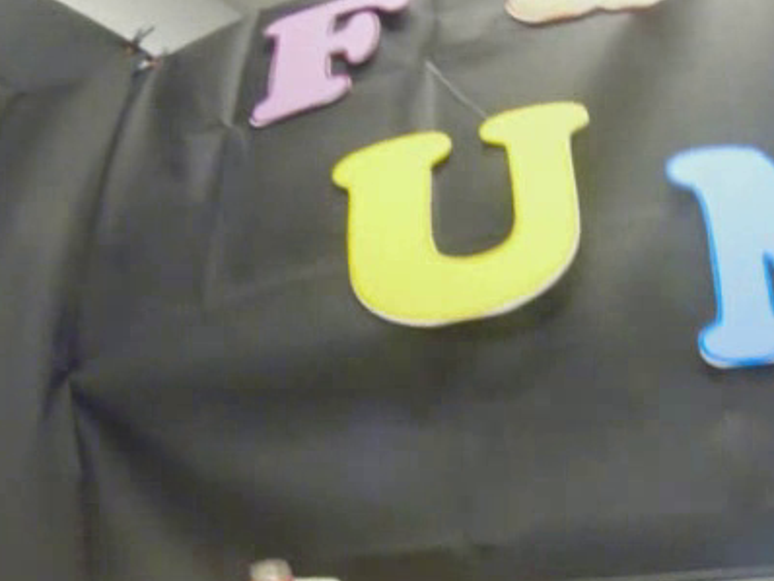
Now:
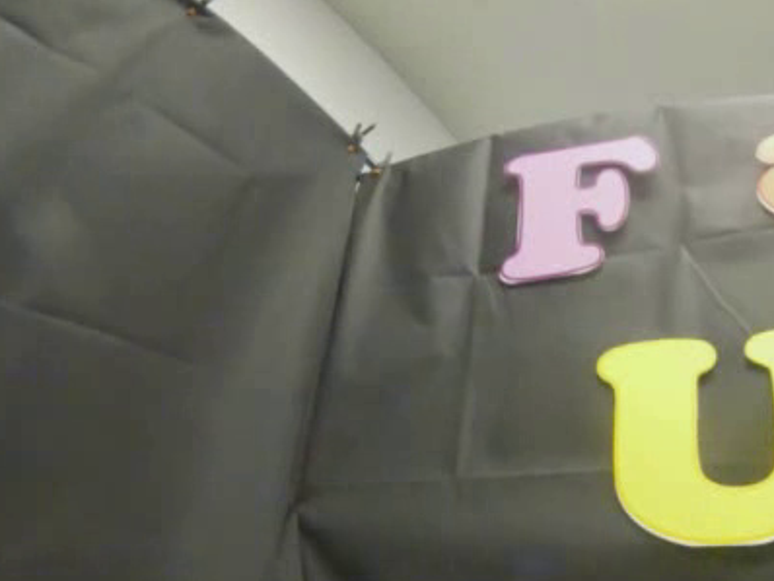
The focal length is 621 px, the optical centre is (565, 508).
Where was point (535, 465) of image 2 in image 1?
[276, 279]
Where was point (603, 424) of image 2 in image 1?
[339, 227]
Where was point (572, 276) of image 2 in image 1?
[319, 107]
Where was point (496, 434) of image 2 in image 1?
[238, 262]
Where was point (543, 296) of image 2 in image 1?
[291, 130]
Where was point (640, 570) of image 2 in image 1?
[386, 368]
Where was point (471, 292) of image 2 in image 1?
[224, 142]
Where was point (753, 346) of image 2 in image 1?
[489, 129]
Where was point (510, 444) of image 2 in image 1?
[250, 268]
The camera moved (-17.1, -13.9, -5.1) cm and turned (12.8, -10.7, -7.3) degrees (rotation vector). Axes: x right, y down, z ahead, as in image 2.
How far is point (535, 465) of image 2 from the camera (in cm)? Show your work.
In image 1: (276, 279)
Lens distortion: too large to triangulate
Estimated depth ≈ 91.3 cm
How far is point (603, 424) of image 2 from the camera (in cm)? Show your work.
In image 1: (339, 227)
Lens distortion: too large to triangulate
Estimated depth ≈ 89.6 cm
